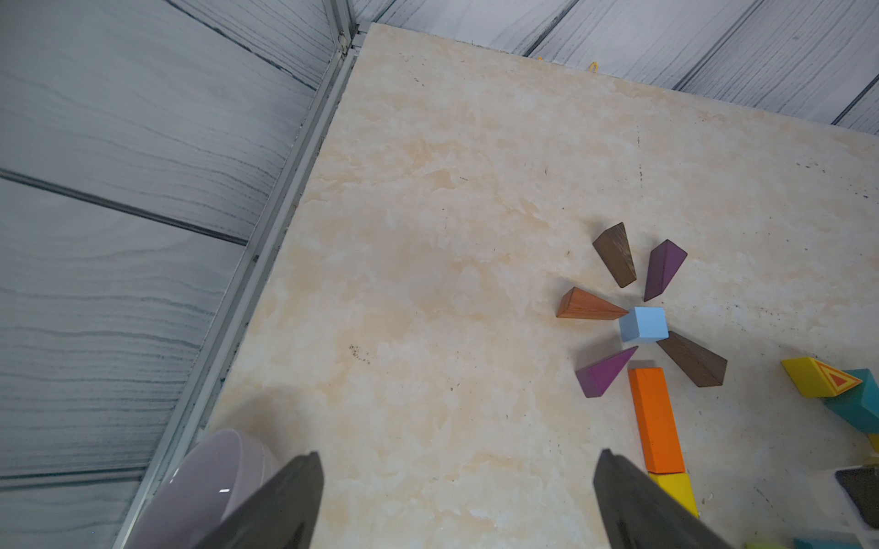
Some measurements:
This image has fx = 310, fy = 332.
1. left/right distance from the fingertips to the light-blue cube at (642, 325)
7.4 in to the right
2. I want to know how far the light-blue cube at (642, 325) is from the camera.
approximately 11.9 in
